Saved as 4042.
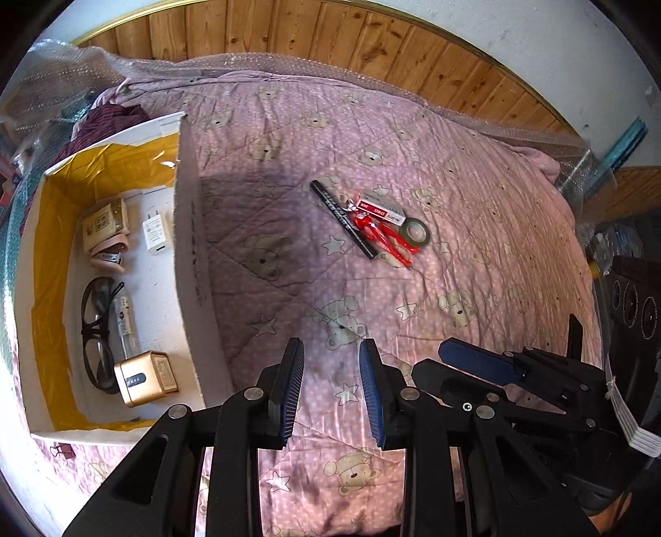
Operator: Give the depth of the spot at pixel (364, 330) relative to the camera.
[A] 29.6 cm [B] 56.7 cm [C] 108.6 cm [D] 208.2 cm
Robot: A
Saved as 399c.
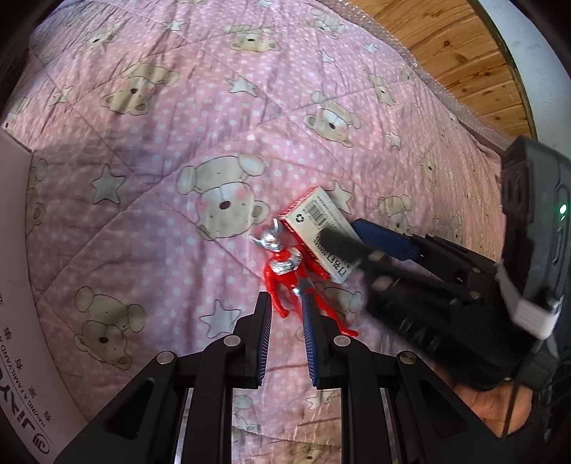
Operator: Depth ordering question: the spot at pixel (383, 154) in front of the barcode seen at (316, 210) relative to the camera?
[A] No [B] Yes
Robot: A
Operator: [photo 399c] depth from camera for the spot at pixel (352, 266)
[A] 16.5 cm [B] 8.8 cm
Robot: A
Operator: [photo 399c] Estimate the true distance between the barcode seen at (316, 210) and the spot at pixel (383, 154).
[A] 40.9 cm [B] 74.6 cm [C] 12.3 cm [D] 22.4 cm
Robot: C
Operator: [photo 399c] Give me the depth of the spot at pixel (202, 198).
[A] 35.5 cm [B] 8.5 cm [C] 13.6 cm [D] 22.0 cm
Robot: C
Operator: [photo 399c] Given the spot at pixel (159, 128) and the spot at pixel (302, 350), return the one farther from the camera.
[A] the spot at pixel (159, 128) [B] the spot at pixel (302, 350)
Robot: B
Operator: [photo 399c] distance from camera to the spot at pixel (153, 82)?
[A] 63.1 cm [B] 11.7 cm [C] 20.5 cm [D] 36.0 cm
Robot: B
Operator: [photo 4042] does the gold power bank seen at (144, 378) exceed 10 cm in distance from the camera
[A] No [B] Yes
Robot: B
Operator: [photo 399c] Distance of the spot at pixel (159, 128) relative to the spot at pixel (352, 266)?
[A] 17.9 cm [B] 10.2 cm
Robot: A
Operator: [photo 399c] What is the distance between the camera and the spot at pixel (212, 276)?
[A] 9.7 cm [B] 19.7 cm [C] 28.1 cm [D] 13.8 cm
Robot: D
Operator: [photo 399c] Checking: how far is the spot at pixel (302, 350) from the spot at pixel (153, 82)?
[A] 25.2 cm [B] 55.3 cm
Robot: A
